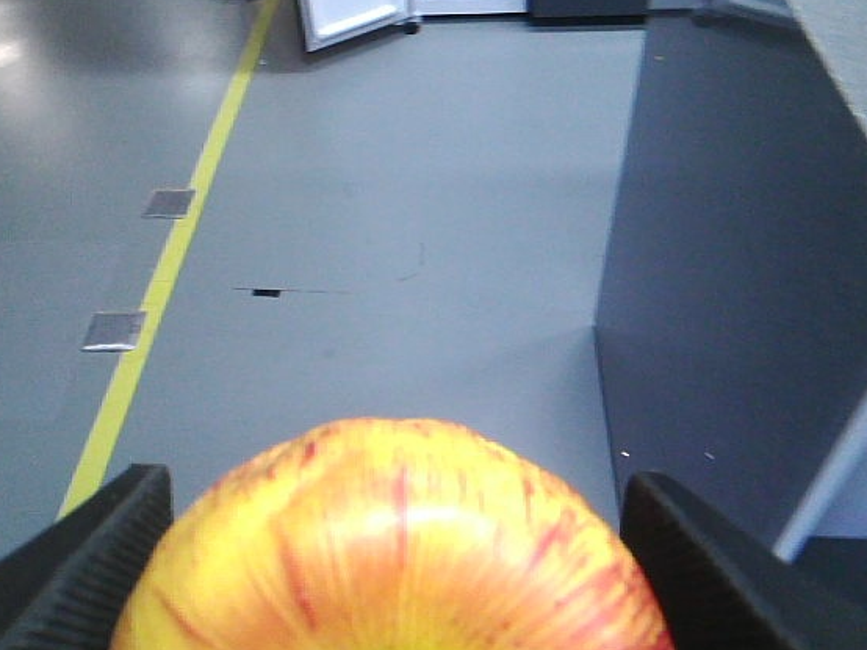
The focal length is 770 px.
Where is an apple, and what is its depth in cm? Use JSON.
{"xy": [384, 575], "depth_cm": 8.5}
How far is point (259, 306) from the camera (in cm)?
172.4
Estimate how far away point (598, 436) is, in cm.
143.3
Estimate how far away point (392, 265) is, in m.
1.784
